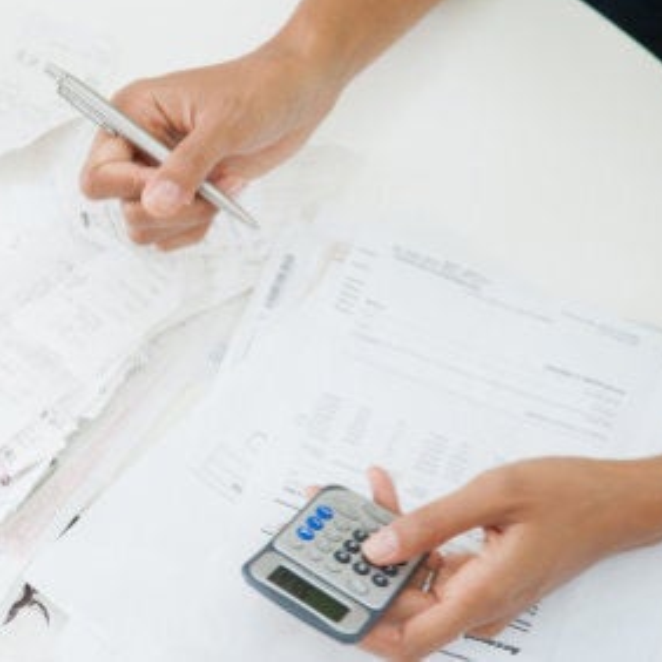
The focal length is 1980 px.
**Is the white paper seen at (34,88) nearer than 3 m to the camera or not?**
Yes

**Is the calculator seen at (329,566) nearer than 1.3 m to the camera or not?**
Yes

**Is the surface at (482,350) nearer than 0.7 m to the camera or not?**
No

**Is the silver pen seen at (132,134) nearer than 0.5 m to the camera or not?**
No

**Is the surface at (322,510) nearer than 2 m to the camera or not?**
Yes

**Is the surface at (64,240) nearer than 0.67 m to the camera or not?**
No

